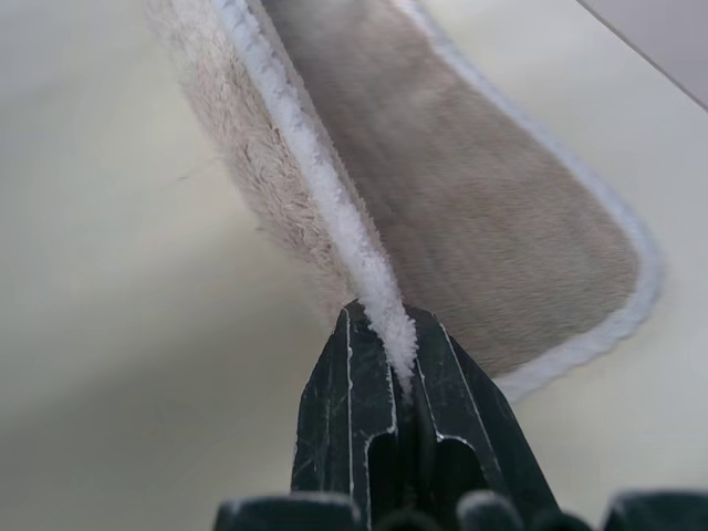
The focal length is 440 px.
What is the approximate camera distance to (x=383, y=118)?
18.5cm

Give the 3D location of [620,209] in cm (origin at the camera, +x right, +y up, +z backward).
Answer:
(10.2, 2.1, -16.2)

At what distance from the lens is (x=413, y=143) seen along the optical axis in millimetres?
179

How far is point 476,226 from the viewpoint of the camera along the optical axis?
157 mm

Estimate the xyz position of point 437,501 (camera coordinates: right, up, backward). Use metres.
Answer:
(0.013, -0.034, -0.061)

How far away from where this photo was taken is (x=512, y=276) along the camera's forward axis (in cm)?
14.8

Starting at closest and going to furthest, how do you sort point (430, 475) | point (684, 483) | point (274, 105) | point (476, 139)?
point (430, 475), point (274, 105), point (684, 483), point (476, 139)

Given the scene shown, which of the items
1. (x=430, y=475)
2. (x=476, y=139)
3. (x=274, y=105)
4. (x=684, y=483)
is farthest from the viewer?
(x=476, y=139)

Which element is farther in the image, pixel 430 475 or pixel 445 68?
pixel 445 68

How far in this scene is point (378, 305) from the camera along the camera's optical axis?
76 millimetres

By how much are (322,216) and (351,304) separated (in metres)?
0.02

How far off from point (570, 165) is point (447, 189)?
0.168ft

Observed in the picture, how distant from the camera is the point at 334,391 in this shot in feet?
0.21

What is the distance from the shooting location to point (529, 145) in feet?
0.57

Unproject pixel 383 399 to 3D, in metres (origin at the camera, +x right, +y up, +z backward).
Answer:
(0.005, -0.019, -0.063)

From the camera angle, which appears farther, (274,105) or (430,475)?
(274,105)

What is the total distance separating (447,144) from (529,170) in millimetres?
33

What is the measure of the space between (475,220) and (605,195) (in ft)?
0.17

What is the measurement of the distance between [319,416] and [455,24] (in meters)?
0.21

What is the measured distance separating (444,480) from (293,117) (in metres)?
0.07

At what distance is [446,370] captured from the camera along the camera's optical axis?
6.9 cm

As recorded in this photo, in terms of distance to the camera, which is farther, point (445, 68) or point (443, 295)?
point (445, 68)

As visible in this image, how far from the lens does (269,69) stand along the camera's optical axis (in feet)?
0.30
